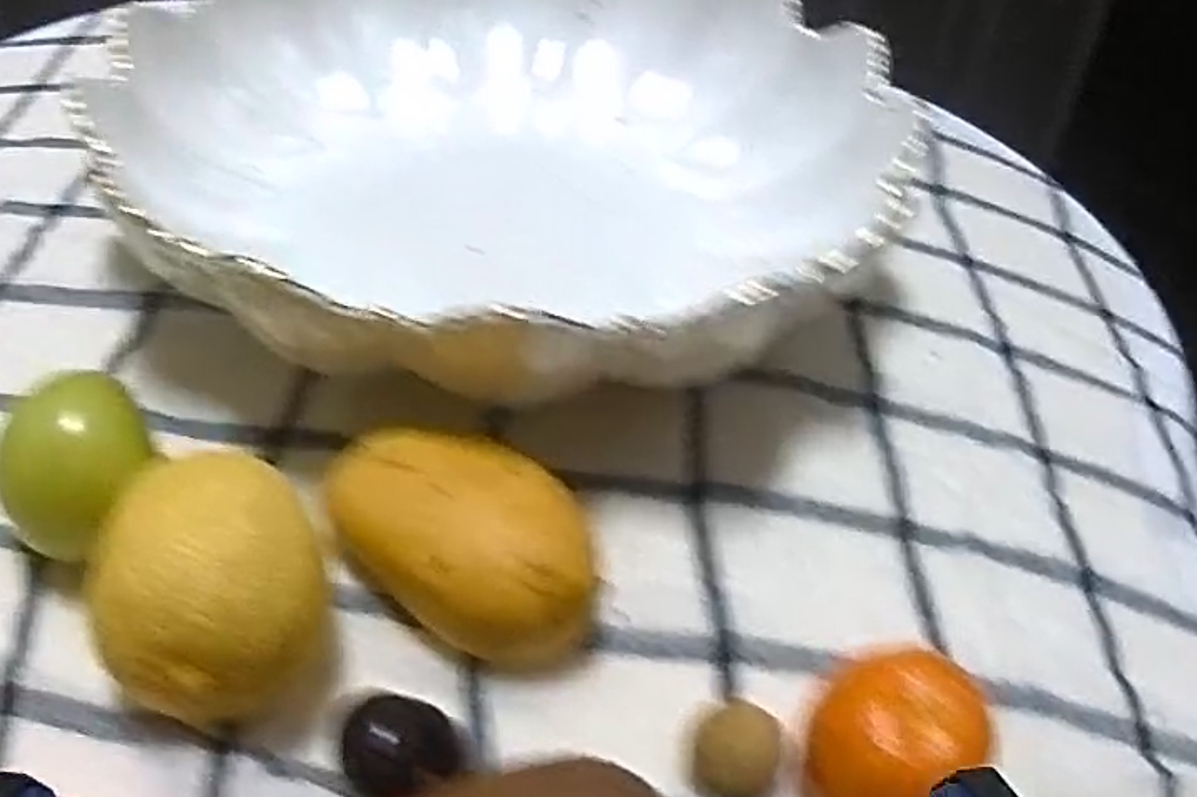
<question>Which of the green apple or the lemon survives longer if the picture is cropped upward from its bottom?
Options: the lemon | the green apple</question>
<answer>the green apple</answer>
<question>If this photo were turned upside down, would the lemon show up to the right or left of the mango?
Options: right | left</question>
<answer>right</answer>
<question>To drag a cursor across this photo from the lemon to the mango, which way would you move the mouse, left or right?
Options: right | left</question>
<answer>right</answer>
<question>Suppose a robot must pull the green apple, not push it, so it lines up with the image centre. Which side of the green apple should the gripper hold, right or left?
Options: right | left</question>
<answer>right</answer>
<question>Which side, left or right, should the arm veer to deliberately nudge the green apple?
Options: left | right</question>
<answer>left</answer>
